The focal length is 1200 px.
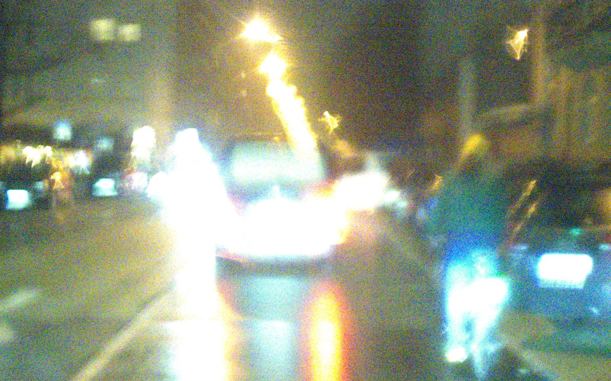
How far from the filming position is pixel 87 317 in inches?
472

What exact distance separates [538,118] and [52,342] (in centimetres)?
3289

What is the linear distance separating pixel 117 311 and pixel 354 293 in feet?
11.3

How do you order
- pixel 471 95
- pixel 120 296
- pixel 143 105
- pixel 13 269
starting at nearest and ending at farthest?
1. pixel 120 296
2. pixel 13 269
3. pixel 471 95
4. pixel 143 105

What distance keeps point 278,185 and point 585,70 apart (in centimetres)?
2040

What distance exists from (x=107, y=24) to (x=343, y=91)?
2116 cm

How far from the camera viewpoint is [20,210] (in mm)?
34784

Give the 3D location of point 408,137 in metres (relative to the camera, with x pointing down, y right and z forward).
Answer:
(-1.63, 3.19, 36.99)

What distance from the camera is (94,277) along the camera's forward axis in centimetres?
1599

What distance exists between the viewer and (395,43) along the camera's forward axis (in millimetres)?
71438

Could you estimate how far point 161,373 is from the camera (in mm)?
8957

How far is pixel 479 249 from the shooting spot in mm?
8691

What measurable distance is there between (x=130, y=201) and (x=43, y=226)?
1524cm

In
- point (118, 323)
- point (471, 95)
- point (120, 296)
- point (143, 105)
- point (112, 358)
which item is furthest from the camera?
point (143, 105)

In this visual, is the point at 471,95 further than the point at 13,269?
Yes

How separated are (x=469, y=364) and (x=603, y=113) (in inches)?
1101

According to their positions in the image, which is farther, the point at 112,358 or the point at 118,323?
the point at 118,323

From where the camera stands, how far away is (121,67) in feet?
251

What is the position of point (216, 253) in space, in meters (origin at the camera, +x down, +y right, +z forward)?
(0.91, -1.30, 17.33)

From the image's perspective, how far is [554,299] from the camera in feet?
31.8

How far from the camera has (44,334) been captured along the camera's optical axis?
10.7 m

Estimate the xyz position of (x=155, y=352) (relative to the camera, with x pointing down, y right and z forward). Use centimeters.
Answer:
(135, -125, 999)

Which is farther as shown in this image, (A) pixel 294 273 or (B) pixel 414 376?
(A) pixel 294 273
